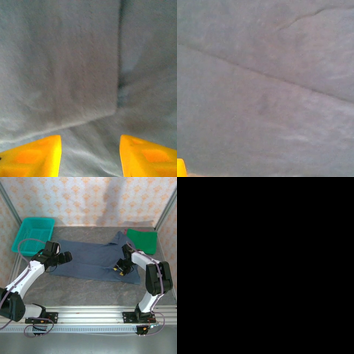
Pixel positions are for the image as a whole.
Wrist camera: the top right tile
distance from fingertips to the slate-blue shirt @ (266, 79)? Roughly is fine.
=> Roughly 168 millimeters.
